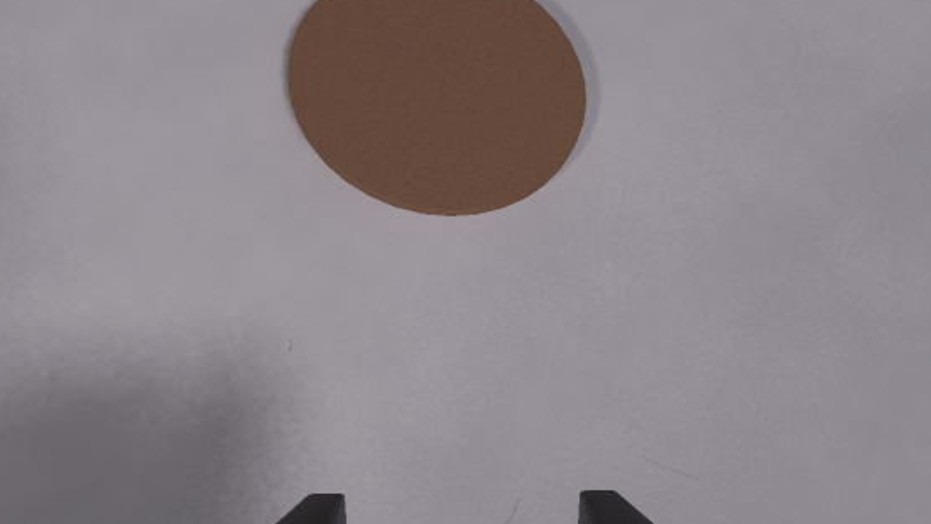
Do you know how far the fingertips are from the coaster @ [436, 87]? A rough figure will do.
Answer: approximately 0.16 m
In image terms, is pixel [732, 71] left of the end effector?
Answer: nope
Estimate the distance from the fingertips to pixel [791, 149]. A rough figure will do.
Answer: approximately 0.20 m
